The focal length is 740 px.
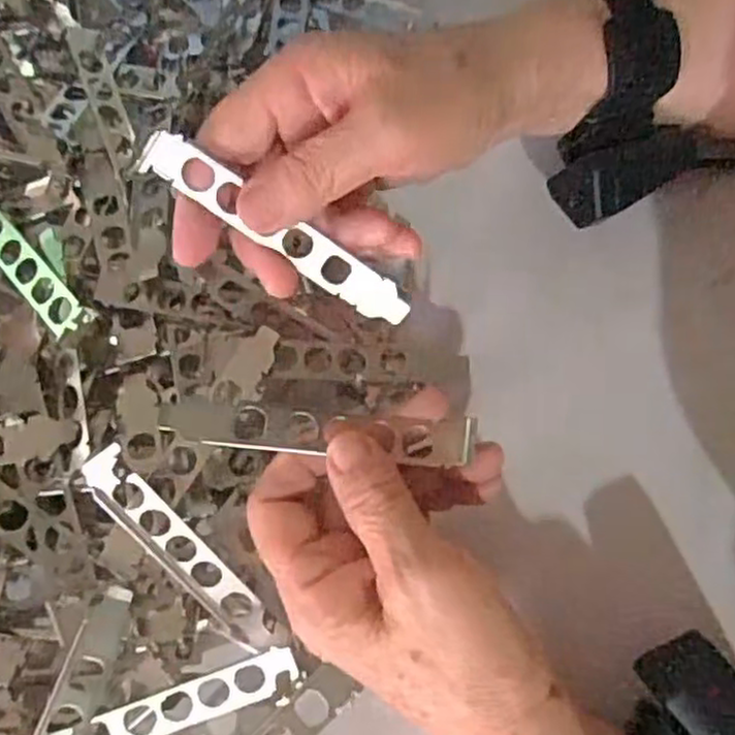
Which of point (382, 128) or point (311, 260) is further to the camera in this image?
point (311, 260)

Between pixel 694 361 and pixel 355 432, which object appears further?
pixel 694 361

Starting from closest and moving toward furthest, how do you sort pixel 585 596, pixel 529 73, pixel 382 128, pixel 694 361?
pixel 382 128 < pixel 529 73 < pixel 585 596 < pixel 694 361

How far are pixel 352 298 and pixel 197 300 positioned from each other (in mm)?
86

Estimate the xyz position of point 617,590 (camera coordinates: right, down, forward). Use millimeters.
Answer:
(110, 98, 326)

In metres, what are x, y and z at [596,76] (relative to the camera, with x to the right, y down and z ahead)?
(0.099, -0.125, 0.320)

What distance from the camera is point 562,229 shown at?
0.38m

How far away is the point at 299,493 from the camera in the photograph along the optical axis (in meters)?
0.28

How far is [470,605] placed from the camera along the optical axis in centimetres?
24.4

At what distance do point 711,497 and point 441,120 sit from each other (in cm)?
21.1

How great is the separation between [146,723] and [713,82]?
381mm

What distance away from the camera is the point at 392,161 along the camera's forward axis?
0.900ft

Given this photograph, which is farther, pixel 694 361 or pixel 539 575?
pixel 694 361

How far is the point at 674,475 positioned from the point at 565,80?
0.602 feet

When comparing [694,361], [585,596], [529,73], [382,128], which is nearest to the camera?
[382,128]

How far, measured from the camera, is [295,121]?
0.942 ft

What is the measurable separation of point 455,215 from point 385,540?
19.1 cm

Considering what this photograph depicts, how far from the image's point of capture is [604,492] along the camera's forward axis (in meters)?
0.34

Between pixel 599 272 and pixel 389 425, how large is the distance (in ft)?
0.51

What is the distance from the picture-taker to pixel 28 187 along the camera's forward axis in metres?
0.38

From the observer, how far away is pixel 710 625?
1.042 feet

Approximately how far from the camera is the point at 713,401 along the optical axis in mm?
360

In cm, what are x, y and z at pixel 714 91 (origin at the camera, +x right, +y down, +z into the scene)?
(16.5, -13.1, 35.2)
